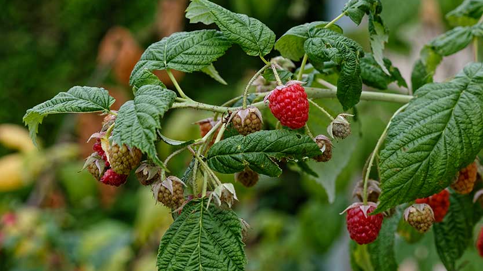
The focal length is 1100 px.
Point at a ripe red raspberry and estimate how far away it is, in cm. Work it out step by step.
Location: (289, 104)
Opposite edges: (282, 85), (298, 127)
Span in the image = √((298 − 282)² + (127 − 85)²) = 45 px
True span ≈ 1.9 cm
Distance = focal length × true span ÷ span in the image = 1100 × 1.9 ÷ 45 = 46.4 cm
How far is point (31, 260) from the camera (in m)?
1.105
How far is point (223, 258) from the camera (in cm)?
46.8
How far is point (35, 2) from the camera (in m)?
1.579
